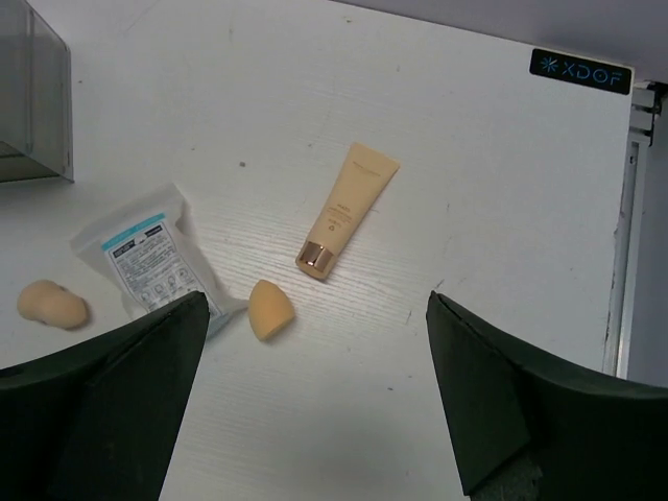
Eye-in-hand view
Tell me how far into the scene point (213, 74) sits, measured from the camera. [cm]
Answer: 44.6 cm
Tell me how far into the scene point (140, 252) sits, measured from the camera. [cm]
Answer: 36.2 cm
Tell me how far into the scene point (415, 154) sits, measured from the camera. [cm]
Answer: 42.6 cm
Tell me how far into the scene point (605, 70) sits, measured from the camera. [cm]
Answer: 44.5 cm
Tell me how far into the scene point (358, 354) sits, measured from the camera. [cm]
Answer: 38.6 cm
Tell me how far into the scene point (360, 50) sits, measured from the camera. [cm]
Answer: 45.1 cm
